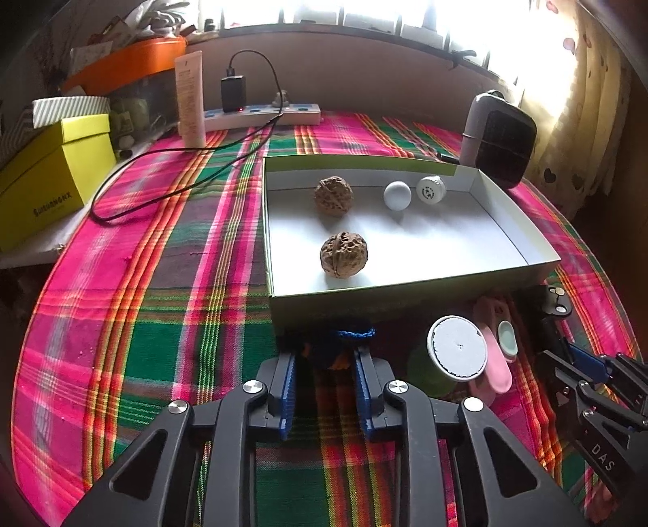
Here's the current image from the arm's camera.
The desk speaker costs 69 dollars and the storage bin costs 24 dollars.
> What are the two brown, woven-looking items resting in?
They are resting in the shallow box with a white interior and green sides.
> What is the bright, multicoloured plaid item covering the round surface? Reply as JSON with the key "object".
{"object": "tablecloth"}
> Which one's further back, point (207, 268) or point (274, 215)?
point (274, 215)
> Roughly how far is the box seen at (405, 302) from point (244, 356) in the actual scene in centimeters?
8.9
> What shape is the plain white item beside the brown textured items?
It is round, like a ball.
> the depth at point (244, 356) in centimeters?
12.1
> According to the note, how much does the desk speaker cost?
The desk speaker costs 69 dollars.
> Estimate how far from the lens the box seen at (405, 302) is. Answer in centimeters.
12.5
